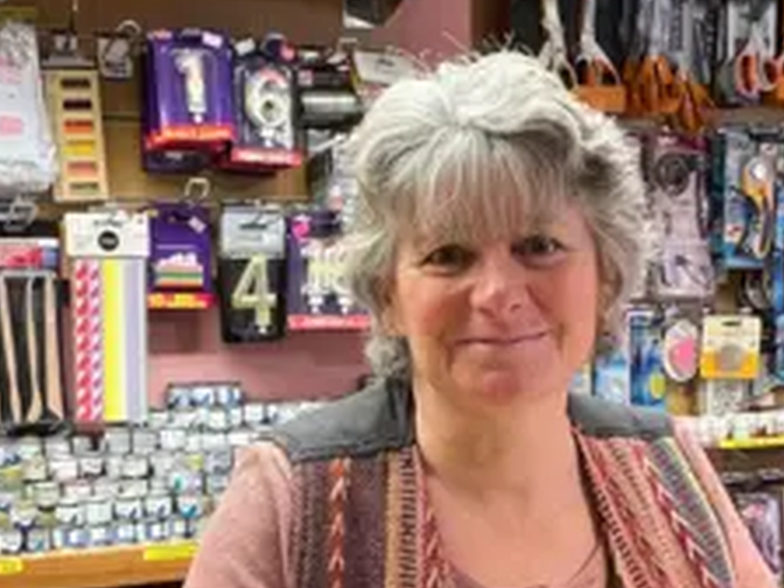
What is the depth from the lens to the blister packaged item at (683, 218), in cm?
301.6
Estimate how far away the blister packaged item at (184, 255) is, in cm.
243.6
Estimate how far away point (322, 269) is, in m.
2.516
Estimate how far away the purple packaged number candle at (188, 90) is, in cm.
236.5
